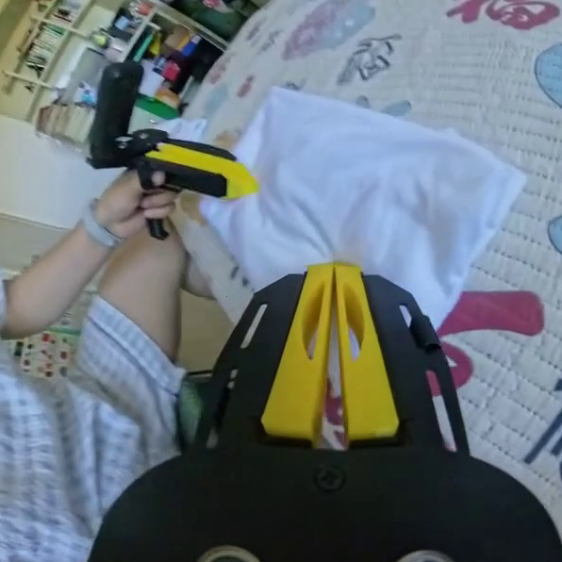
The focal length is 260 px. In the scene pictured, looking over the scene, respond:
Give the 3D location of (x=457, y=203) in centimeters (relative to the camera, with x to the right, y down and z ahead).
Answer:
(8.6, -3.9, 10.8)

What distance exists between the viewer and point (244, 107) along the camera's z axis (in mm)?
332

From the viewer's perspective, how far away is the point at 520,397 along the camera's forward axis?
0.261 ft

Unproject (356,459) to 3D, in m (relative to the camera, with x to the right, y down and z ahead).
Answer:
(0.014, 0.038, 0.047)

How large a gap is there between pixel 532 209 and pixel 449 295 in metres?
0.061

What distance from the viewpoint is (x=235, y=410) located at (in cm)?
6.6

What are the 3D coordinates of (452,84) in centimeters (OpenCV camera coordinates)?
(10.4, -12.9, 11.7)

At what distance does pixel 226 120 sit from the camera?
0.369 meters

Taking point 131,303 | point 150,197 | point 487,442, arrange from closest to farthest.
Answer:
point 487,442
point 150,197
point 131,303

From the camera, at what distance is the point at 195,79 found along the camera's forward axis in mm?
1712

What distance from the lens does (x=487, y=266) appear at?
100 mm

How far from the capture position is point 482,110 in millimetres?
103

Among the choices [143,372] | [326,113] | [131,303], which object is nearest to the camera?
[326,113]

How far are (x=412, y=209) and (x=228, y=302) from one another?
200mm

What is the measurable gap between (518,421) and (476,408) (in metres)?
0.022

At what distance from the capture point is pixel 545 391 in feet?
0.232

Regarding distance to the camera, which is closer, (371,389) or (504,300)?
(371,389)

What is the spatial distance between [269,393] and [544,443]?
12.5 centimetres

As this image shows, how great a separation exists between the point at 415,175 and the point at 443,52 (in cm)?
11.2

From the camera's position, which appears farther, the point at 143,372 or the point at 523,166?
the point at 143,372

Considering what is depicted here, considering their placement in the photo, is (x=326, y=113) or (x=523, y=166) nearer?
(x=523, y=166)

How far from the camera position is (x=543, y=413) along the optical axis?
2.71 inches

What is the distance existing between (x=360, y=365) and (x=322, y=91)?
0.804 ft
